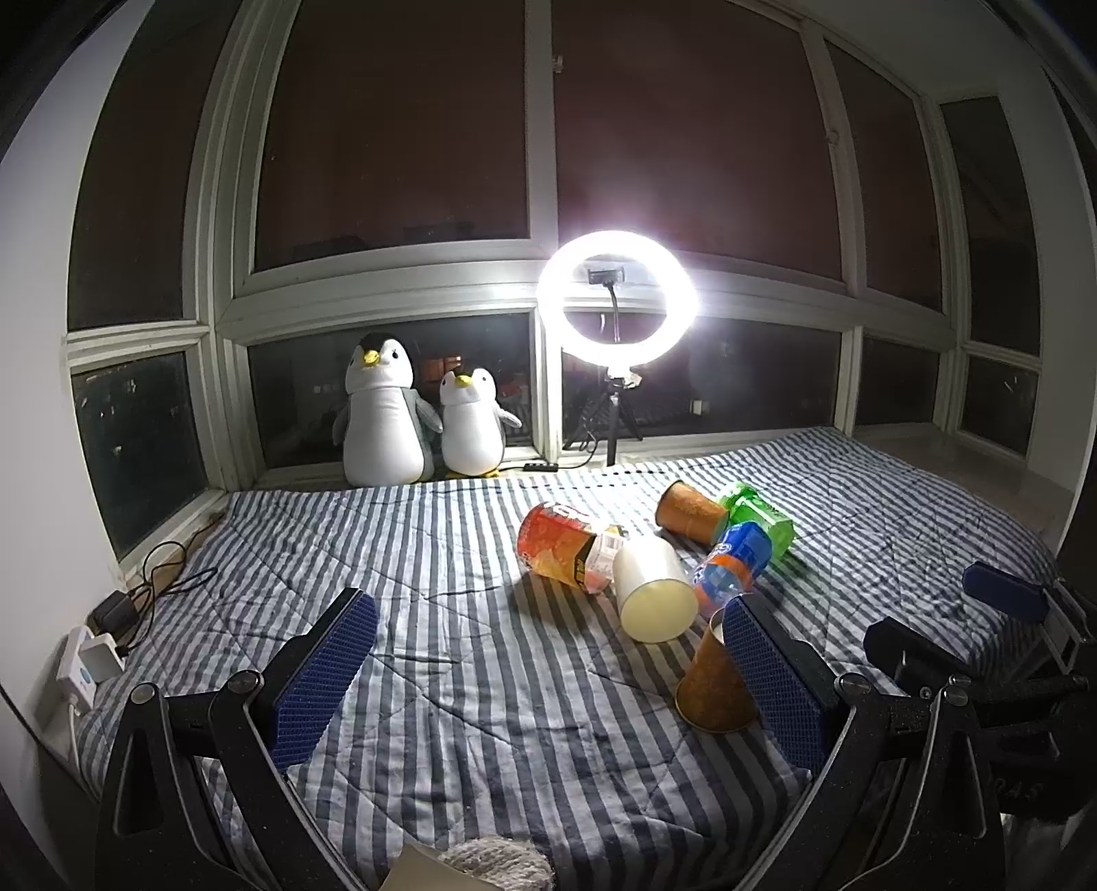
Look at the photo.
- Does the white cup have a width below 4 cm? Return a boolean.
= False
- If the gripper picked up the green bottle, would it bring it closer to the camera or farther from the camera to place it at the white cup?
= closer
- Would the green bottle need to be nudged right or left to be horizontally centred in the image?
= left
